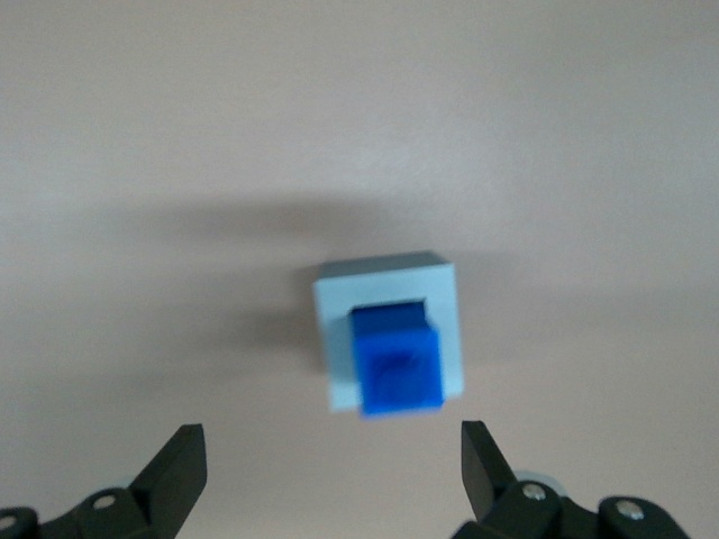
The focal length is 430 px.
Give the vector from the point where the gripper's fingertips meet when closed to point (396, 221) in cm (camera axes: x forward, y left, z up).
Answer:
(20.1, -3.6, 9.3)

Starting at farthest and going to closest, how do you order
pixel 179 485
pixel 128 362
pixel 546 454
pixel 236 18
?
1. pixel 546 454
2. pixel 128 362
3. pixel 236 18
4. pixel 179 485

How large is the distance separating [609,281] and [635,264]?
0.03 metres

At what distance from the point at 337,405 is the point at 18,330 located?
0.28 metres

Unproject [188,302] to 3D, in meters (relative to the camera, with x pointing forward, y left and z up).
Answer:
(0.360, 0.147, -0.027)

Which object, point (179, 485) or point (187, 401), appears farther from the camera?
point (187, 401)

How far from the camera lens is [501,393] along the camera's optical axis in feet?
1.25

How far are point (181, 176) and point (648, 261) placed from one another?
0.40 m

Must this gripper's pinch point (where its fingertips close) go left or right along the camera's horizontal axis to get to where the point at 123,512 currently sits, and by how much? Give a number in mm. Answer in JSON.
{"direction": "left", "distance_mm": 43}

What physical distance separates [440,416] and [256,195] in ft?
0.81

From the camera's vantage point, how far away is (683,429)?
0.39 metres

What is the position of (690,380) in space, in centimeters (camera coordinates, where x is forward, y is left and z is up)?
(38.5, -29.3, -9.9)

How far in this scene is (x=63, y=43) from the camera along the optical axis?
0.33 metres

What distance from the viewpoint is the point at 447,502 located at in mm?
397

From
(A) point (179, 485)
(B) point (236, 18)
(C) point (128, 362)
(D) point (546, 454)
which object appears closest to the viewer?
(A) point (179, 485)

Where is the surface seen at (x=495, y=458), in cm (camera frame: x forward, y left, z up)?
(11.1, -3.4, -4.9)

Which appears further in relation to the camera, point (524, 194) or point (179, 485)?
point (524, 194)

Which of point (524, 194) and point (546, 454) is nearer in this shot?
point (524, 194)

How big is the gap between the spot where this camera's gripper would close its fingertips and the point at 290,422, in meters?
0.24

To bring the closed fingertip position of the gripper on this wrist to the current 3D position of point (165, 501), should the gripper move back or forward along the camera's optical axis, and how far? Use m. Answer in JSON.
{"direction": "back", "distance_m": 0.043}

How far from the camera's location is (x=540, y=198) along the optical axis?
356 millimetres

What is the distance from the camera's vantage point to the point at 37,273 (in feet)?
1.16

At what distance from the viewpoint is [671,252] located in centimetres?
36.7

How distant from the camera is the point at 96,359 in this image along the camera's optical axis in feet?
1.20

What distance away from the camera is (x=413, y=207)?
1.162 feet

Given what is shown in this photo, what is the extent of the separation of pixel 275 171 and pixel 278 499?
0.29 meters

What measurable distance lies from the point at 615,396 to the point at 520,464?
0.342ft
